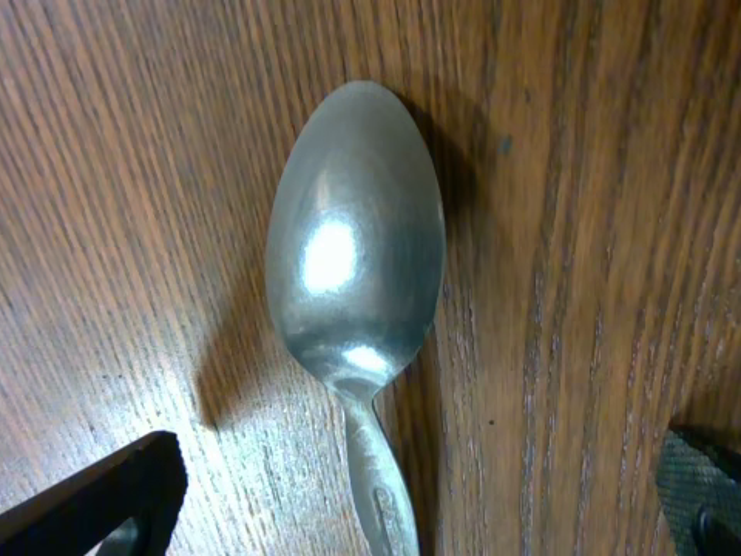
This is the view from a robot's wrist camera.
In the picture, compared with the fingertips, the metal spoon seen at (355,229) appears higher.
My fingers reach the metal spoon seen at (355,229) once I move 0.008 metres to the left, 0.049 metres up and 0.008 metres back.
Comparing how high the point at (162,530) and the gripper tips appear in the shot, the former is lower.
